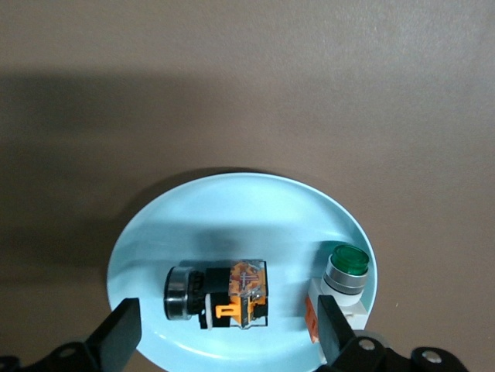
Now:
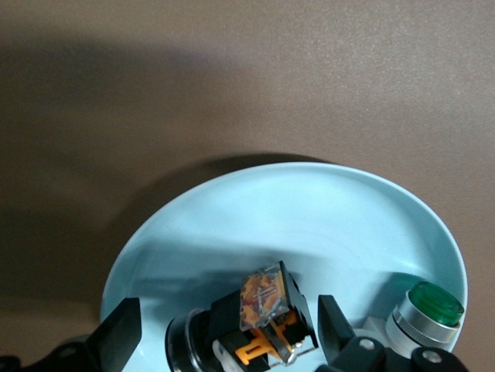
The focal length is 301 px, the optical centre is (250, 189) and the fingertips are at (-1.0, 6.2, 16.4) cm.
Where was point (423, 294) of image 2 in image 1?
[339, 256]
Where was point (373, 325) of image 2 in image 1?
[314, 285]
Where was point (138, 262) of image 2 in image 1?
[135, 239]
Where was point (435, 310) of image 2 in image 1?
[348, 266]
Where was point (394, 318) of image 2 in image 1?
[323, 277]
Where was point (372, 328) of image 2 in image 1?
[314, 287]
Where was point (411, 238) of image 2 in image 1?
[325, 213]
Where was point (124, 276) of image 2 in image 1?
[126, 249]
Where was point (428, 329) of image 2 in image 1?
[346, 281]
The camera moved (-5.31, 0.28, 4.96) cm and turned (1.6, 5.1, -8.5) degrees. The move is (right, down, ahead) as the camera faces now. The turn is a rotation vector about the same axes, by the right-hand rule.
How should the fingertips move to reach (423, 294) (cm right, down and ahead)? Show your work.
Same point in image 1: (339, 256)
Lens distortion: small
With the camera's turn undone = (339, 256) rotated by (-1.6, -5.1, 8.5) degrees = (300, 274)
Parallax in x = 300 - 423 = -123 px
Pixels from centre = 300 - 250 = 50 px
Depth = (focal length * move right - pixels from centre * move ahead) / parallax = (301 * (-5.31) - 50 * 4.96) / (-123) = (-1598.31 - 248) / (-123) = -1846.31 / (-123) = 15.0 cm
Right of the camera ~ 8.8 cm
Down from the camera ~ 5.3 cm
Offset = (right, down, depth) - fingertips = (8.8, 5.3, 15.0) - (-1.0, 6.2, 16.4) = (9.8, -0.9, -1.4) cm
Is that point where the fingertips would close? no
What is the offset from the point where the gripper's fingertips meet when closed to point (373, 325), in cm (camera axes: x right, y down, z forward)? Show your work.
Same point in image 1: (314, 285)
Lens distortion: small
With the camera's turn undone = (314, 285) rotated by (-1.6, -5.1, 8.5) degrees = (272, 299)
Parallax in x = 272 - 373 = -101 px
Pixels from centre = 272 - 250 = 22 px
Depth = (focal length * move right - pixels from centre * move ahead) / parallax = (301 * (-5.31) - 22 * 4.96) / (-101) = (-1598.31 - 109.12) / (-101) = -1707.43 / (-101) = 16.9 cm
Right of the camera = (x - centre x) * depth / focal length = (373 - 250) * 16.9 / 301 = 6.9 cm
Down from the camera = (y - centre y) * depth / focal length = (325 - 189) * 16.9 / 301 = 7.6 cm
Offset = (right, down, depth) - fingertips = (6.9, 7.6, 16.9) - (-1.0, 6.2, 16.4) = (7.9, 1.4, 0.5) cm
Is that point where the fingertips would close? no
